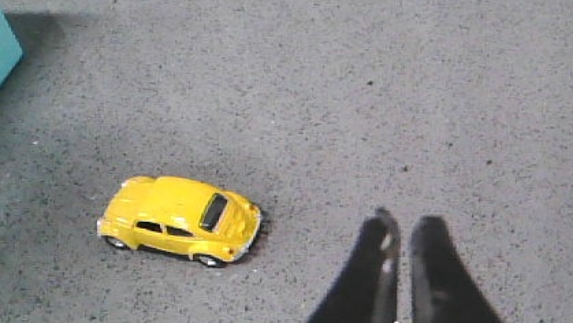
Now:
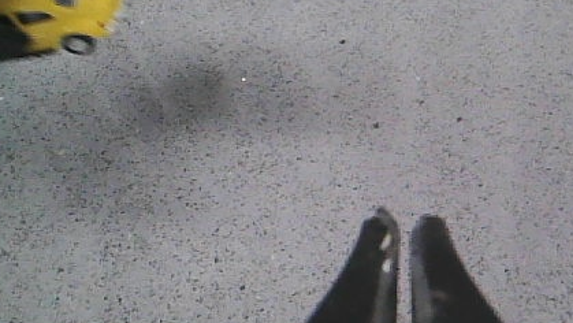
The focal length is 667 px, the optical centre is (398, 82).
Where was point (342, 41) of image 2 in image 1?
[370, 83]
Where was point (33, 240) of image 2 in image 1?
[66, 287]
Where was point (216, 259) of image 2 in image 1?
[247, 307]
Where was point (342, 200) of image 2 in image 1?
hidden
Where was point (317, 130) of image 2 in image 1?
[346, 174]
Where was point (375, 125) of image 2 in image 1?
[404, 168]
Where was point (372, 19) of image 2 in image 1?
[400, 60]
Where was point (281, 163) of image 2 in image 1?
[310, 208]
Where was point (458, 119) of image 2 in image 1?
[488, 162]
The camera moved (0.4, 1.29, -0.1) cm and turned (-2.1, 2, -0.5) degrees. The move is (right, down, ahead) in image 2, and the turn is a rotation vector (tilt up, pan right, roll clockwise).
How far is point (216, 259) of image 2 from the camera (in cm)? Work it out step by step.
Match in image 1: (247, 307)
Lens distortion: small
With the camera's turn undone = (247, 307) rotated by (2.1, -2, 0.5) degrees = (222, 280)
Parallax in y = 280 - 259 = 21 px
Pixels from centre = 280 - 82 = 198 px
Depth = (focal length * move down - pixels from centre * move ahead) / parallax = (667 * 1.29 - 198 * (-0.1)) / 21 = (860.43 - (-19.8)) / 21 = 880.23 / 21 = 41.9 cm
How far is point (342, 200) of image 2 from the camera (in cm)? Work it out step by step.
Match in image 1: hidden, so can't triangulate
Depth by eye ≈ 44.1 cm
